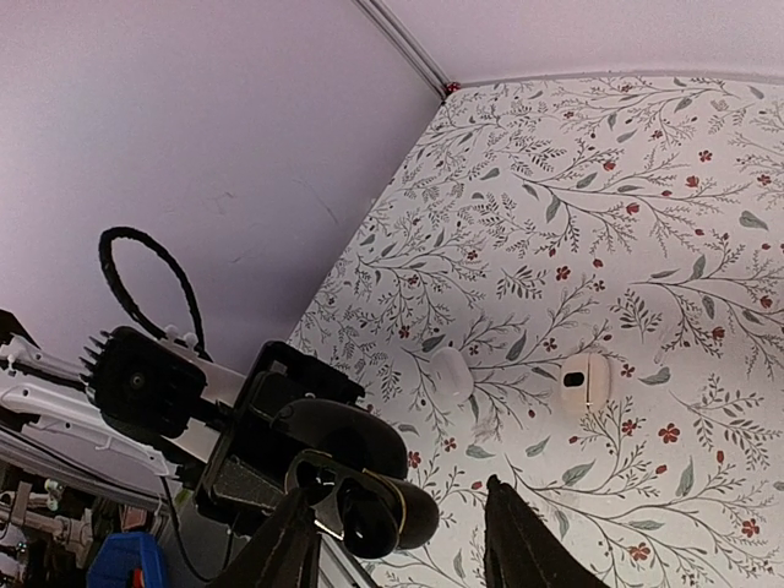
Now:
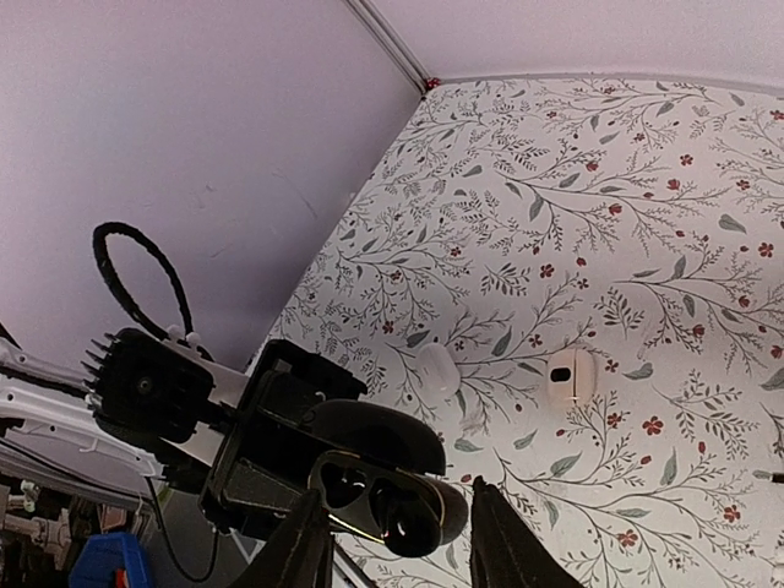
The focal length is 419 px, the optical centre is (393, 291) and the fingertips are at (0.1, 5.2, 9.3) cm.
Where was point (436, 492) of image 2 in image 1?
[398, 495]
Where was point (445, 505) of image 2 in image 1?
[407, 508]
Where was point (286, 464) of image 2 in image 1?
[274, 464]
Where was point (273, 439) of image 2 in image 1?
[264, 438]
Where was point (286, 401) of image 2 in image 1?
[274, 400]
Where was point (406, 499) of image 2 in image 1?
[363, 499]
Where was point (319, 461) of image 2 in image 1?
[296, 459]
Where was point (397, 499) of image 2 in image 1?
[353, 498]
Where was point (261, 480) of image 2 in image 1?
[247, 477]
